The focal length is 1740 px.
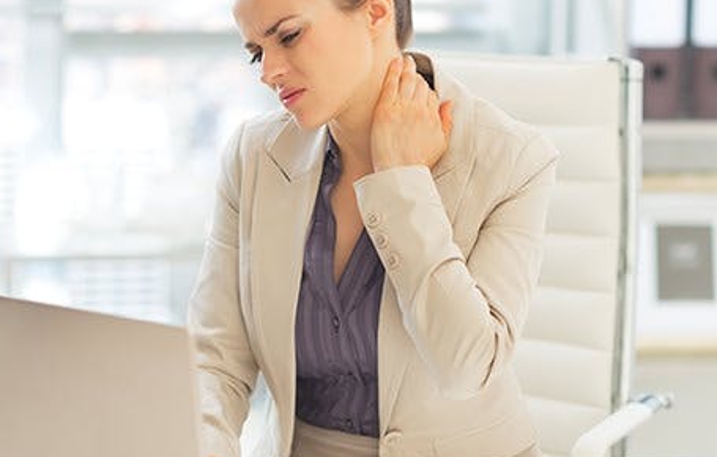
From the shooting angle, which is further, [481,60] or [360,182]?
[481,60]

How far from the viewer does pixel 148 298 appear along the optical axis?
12.0ft

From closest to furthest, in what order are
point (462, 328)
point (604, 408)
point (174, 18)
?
point (462, 328), point (604, 408), point (174, 18)

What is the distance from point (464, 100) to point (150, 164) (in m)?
1.63

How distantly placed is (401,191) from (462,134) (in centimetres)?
16

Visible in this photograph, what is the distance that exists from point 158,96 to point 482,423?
1.74m

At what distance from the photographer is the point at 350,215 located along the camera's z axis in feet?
6.58

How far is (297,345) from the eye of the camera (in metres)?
1.97

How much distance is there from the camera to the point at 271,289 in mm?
1975

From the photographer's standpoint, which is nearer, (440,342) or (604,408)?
(440,342)

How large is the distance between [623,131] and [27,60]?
154 centimetres

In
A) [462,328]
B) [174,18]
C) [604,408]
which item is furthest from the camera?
[174,18]

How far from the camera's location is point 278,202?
2.01 meters

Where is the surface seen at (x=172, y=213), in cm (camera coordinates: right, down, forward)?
(-38, -3, 353)

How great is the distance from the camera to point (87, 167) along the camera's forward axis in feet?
11.5

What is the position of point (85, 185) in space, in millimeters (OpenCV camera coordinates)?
(-555, -88, 3521)

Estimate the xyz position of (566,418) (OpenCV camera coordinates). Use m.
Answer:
(0.28, 0.26, 2.38)

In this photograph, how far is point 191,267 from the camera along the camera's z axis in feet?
11.9

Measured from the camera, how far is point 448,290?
6.00ft

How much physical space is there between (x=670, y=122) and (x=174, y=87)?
1.01m

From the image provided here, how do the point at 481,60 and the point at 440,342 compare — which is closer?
the point at 440,342

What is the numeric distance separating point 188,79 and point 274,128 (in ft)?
5.05

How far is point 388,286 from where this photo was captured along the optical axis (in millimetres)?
1931
